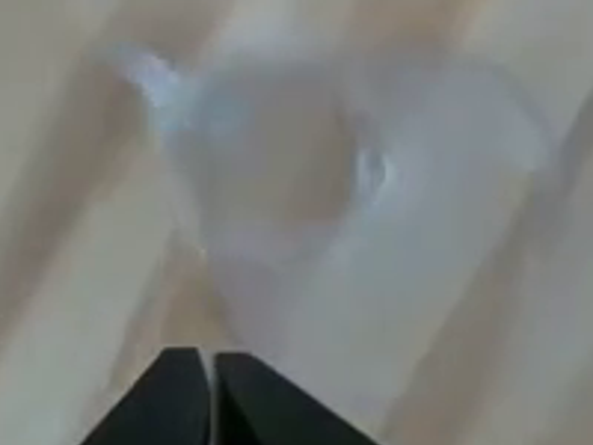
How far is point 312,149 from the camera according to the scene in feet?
0.875

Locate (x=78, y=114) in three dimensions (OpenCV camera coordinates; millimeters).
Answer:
(-57, -28, 244)

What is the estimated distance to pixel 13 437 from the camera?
0.262 meters

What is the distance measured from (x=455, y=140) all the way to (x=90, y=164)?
102mm

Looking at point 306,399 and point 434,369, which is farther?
point 434,369

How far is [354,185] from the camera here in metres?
0.273

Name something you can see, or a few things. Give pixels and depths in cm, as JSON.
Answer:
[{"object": "cup", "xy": [277, 158], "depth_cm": 26.4}]

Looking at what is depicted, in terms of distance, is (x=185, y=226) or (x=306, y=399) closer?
(x=306, y=399)

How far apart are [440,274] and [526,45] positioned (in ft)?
0.222

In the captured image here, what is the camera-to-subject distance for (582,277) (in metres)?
0.304

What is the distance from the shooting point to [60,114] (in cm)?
24.2

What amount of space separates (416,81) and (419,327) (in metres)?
0.072

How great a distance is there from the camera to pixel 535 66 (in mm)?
280

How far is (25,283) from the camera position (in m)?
0.251

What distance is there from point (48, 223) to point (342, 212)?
82 mm

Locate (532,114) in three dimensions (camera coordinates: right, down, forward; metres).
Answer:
(0.064, -0.030, 0.284)

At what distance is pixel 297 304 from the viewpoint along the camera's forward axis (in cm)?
27.8
